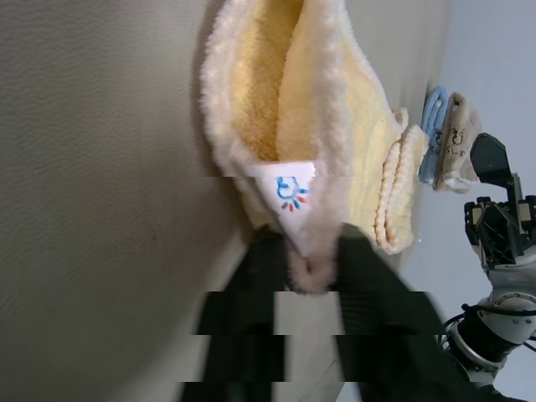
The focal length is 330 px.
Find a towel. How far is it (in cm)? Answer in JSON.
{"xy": [434, 112], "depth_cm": 52.1}
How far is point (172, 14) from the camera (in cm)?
8.6
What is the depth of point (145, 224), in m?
0.091
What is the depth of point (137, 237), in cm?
8.9
